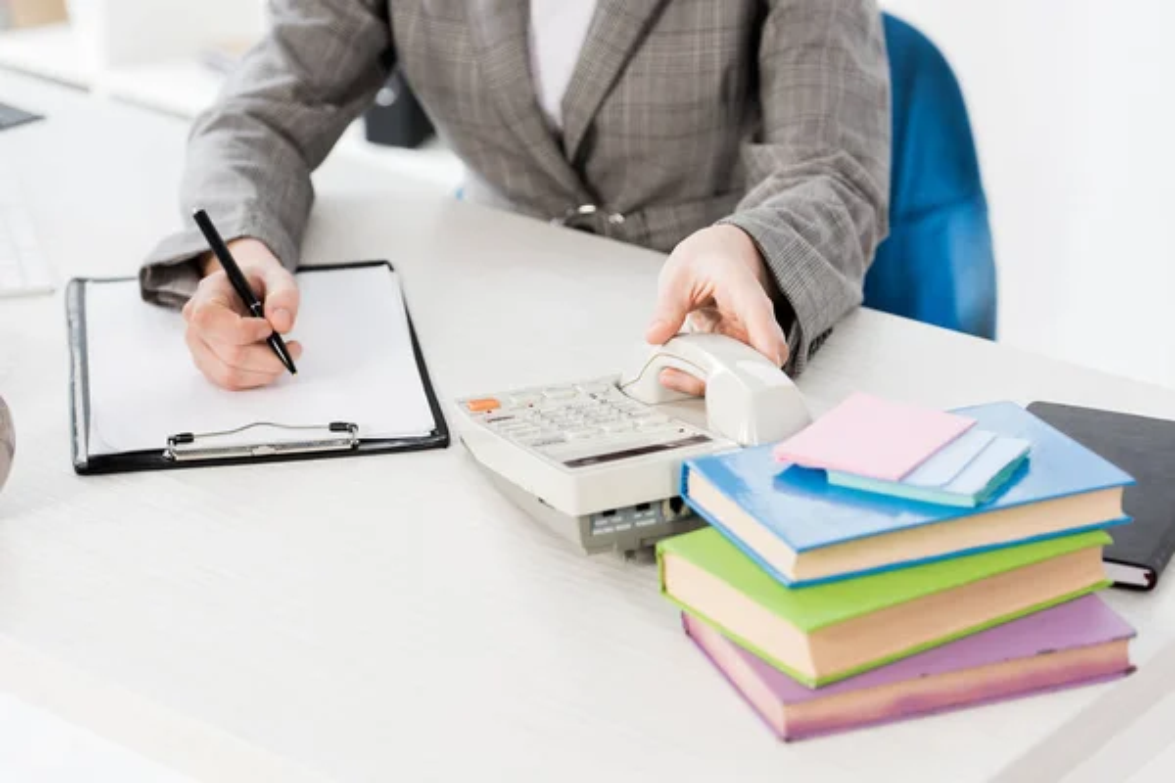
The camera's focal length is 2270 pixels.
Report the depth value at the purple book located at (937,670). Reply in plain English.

I'd say 3.8 feet.

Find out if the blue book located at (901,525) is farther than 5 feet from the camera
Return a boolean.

False

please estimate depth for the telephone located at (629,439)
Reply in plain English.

The telephone located at (629,439) sits about 4.3 feet away.

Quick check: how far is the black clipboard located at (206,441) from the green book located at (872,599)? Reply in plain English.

Looks like 1.6 feet.

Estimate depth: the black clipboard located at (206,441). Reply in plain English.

That's 4.7 feet.

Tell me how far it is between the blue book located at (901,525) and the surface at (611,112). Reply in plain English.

It comes to 2.6 feet.

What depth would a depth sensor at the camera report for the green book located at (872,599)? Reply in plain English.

The depth is 3.7 feet.

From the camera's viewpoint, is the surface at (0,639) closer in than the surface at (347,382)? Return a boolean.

True

